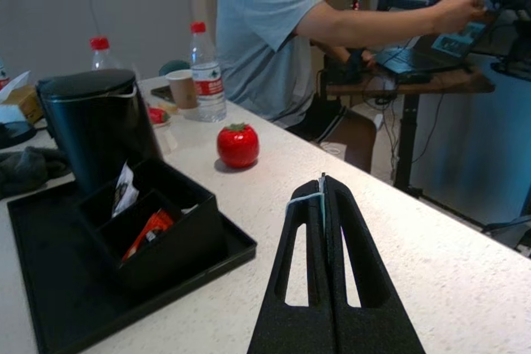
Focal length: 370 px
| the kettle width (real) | 12.8 cm |
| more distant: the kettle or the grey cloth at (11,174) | the grey cloth |
